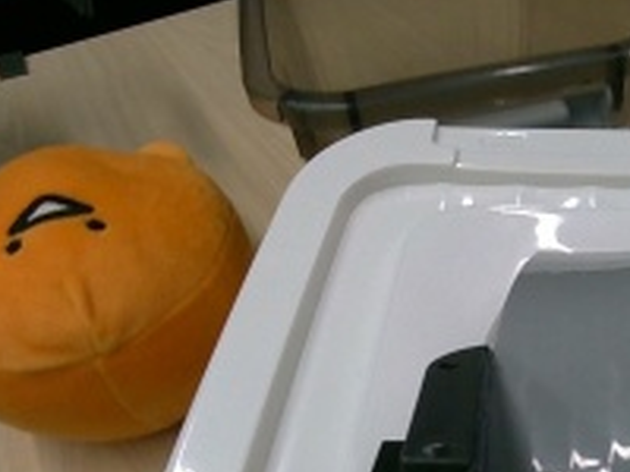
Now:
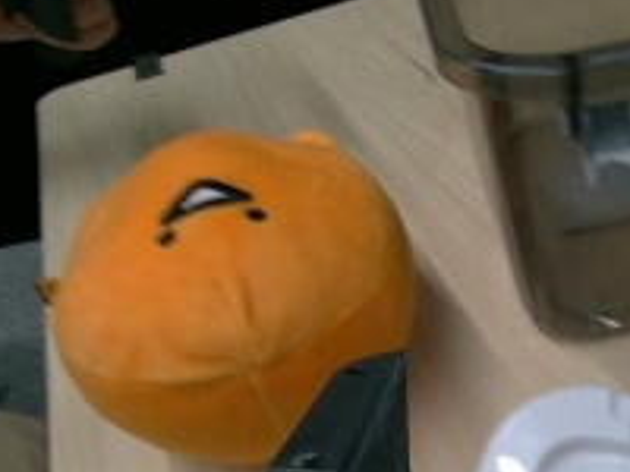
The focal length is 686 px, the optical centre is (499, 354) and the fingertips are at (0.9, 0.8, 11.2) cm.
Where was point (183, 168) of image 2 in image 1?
[29, 183]
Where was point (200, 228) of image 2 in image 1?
[43, 237]
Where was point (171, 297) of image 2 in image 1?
[18, 297]
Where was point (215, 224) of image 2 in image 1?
[58, 234]
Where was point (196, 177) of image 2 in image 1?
[41, 192]
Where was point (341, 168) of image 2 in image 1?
[181, 179]
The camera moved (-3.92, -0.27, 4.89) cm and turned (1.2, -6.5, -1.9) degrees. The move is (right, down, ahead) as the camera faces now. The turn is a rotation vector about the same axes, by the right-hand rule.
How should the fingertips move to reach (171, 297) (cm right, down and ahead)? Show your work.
Match in image 1: (18, 297)
Lens distortion: too large to triangulate
Estimated depth ≈ 19.3 cm
Right of the camera = (x - centre x) · depth / focal length = (171 - 499) · 19.3 / 686 = -9.2 cm
Down from the camera = (y - centre y) · depth / focal length = (297 - 354) · 19.3 / 686 = -1.6 cm
From the fingertips = (right, down, depth) - fingertips = (-9.2, -1.6, 19.3) - (0.9, 0.8, 11.2) = (-10.1, -2.4, 8.1) cm
Would the fingertips close on that exact spot? no
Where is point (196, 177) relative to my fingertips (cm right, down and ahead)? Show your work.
Match in image 1: (41, 192)
Lens distortion: too large to triangulate
Estimated depth ≈ 21.5 cm
Right of the camera = (x - centre x) · depth / focal length = (196 - 499) · 21.5 / 686 = -9.5 cm
Down from the camera = (y - centre y) · depth / focal length = (177 - 354) · 21.5 / 686 = -5.5 cm
From the fingertips = (right, down, depth) - fingertips = (-9.5, -5.5, 21.5) - (0.9, 0.8, 11.2) = (-10.4, -6.3, 10.3) cm
Would the fingertips close on that exact spot? no
